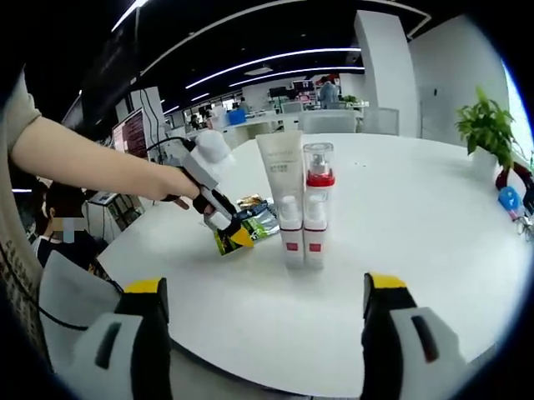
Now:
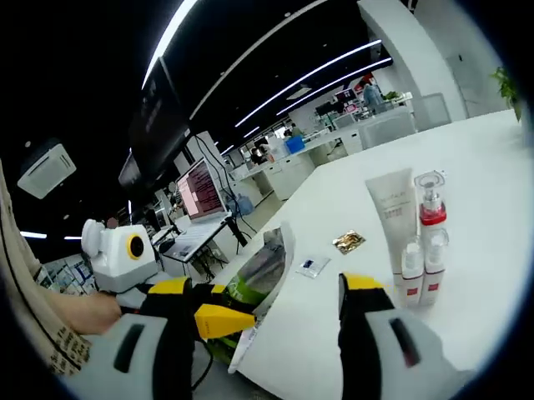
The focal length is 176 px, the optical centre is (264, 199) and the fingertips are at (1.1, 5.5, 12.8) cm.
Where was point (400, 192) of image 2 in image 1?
[288, 151]
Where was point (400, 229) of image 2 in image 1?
[283, 184]
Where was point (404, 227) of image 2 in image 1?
[287, 182]
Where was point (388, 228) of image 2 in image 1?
[272, 181]
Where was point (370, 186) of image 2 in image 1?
[260, 140]
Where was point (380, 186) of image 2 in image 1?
[269, 141]
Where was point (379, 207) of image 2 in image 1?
[265, 160]
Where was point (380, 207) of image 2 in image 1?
[266, 161]
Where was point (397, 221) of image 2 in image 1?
[281, 176]
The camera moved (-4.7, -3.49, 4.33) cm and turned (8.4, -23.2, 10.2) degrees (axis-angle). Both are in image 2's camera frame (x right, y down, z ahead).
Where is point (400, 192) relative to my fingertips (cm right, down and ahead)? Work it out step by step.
Match in image 1: (288, 151)
Lens distortion: too large to triangulate
Estimated depth ≈ 15.1 cm
Right of the camera ≈ 15.0 cm
Down from the camera ≈ -0.8 cm
From the fingertips = (right, down, depth) − fingertips = (15.0, -0.8, 15.1) − (1.1, 5.5, 12.8) = (13.9, -6.3, 2.3) cm
If I closed now, would that point be between the fingertips? no
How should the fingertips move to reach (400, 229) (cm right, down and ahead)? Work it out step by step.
Match in image 1: (283, 184)
Lens distortion: too large to triangulate
Estimated depth ≈ 16.2 cm
Right of the camera ≈ 16.2 cm
Down from the camera ≈ 3.6 cm
From the fingertips = (right, down, depth) − fingertips = (16.2, 3.6, 16.2) − (1.1, 5.5, 12.8) = (15.1, -1.9, 3.4) cm
If I closed now, would that point be between the fingertips? no
